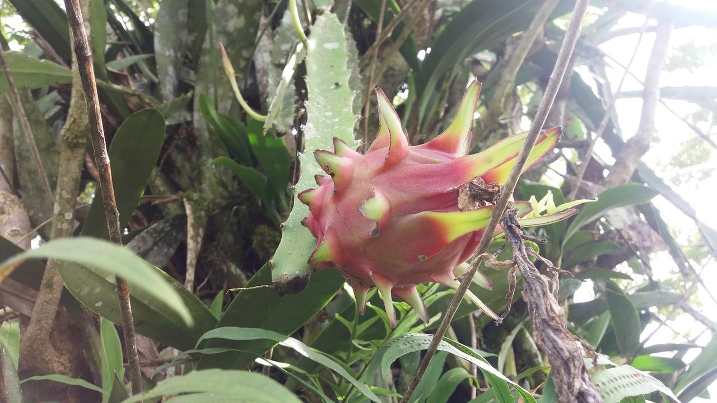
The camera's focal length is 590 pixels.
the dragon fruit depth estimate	29 cm
